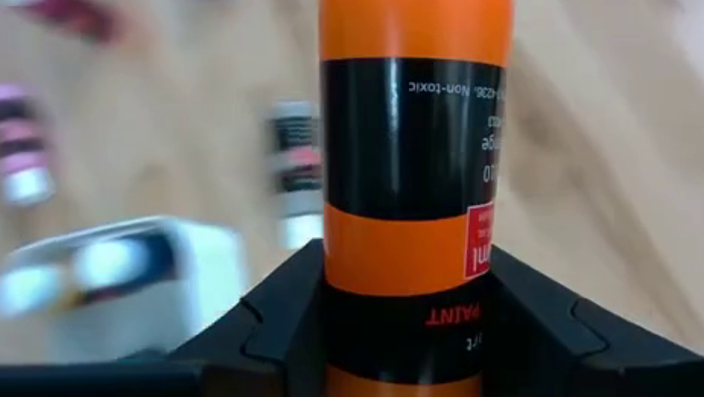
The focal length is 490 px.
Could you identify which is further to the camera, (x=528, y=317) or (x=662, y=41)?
(x=662, y=41)

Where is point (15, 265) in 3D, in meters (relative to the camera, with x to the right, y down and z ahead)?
(-0.220, 0.044, 0.326)

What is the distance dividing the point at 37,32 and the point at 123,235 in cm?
25.7

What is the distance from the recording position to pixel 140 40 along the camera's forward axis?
1.327ft

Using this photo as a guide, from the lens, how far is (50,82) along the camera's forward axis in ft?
1.408

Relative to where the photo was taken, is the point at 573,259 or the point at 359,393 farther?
the point at 573,259

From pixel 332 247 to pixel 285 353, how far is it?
2.7cm

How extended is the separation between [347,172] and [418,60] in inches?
0.83

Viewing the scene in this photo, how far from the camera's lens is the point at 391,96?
74 millimetres

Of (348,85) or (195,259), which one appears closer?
(348,85)

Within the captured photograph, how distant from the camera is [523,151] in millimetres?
319

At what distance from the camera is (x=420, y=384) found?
0.083m

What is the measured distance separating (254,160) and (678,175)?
282 mm

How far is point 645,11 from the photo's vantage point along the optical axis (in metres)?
0.301

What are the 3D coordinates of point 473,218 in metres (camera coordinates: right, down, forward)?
(0.020, 0.003, 0.081)

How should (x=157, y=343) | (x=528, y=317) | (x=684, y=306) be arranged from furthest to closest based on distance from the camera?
1. (x=157, y=343)
2. (x=684, y=306)
3. (x=528, y=317)

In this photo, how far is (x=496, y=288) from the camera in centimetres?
8.3

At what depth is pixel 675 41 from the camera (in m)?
0.296

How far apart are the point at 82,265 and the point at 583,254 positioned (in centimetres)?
29.9

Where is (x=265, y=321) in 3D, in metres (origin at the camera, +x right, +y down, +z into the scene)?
(-0.012, 0.017, 0.069)

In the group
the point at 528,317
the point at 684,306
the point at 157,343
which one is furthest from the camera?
the point at 157,343

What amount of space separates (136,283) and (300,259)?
0.789 ft

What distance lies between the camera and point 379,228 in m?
0.079
